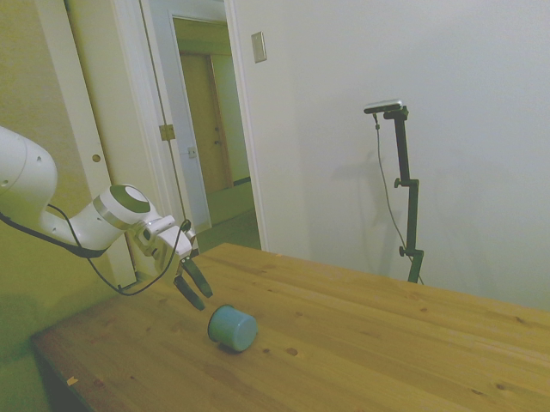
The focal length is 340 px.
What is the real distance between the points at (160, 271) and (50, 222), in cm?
28.7
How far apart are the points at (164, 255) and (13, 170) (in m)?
0.363
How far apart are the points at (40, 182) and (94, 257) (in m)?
0.262
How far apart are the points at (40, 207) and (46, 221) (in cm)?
7.4
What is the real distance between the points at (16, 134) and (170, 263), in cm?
38.4
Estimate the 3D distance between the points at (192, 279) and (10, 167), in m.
0.389
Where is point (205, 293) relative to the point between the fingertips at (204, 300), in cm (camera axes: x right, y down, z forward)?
1.0, -2.8, -3.8
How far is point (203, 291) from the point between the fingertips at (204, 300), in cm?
5.1
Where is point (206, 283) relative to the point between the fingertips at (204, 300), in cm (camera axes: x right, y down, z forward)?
1.0, -4.6, -2.9
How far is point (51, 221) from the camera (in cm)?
63.6
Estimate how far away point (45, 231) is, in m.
0.620
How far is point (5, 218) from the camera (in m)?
0.556
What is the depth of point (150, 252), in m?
0.797
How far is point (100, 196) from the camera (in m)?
0.715
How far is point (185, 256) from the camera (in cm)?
74.6
